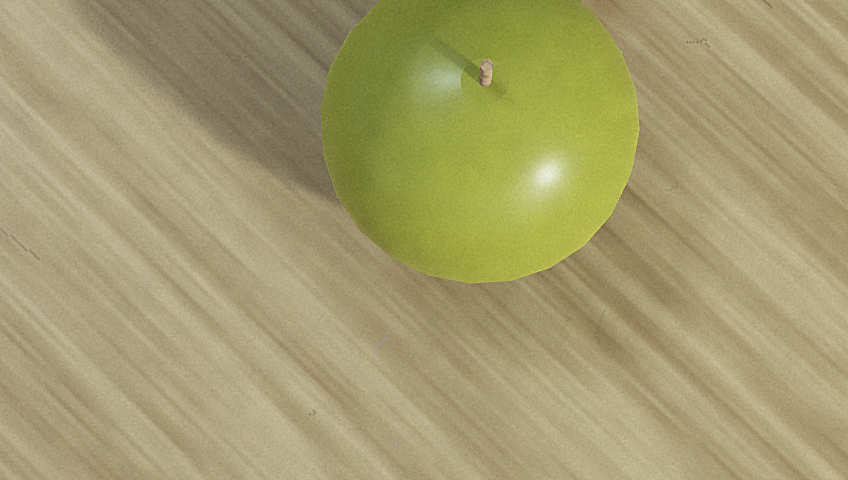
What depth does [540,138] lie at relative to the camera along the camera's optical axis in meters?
0.468

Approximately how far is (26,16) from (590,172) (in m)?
0.145

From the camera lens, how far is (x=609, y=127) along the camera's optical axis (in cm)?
47.7

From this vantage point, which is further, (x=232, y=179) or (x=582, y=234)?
(x=232, y=179)

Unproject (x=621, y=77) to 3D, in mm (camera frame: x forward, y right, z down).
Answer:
(484, 41, -34)

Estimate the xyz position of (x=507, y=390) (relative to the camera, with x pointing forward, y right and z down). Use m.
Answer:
(0.516, 0.019, 0.033)

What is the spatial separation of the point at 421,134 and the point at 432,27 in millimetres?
23

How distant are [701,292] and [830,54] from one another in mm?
64

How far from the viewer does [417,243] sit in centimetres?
48.0

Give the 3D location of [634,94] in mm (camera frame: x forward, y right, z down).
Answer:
(492, 45, -31)

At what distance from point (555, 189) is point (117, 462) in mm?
118

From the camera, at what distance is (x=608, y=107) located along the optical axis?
47.7 cm

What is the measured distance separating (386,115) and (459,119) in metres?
0.015

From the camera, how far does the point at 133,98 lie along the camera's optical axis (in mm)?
531

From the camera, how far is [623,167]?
19.10 inches

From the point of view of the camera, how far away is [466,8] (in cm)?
47.5

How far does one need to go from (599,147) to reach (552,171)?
0.013 metres

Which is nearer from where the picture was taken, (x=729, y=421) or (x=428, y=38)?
(x=428, y=38)

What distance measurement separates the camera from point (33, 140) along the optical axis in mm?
529

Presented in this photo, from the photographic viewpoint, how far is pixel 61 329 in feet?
1.701

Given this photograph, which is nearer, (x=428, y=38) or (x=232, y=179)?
(x=428, y=38)
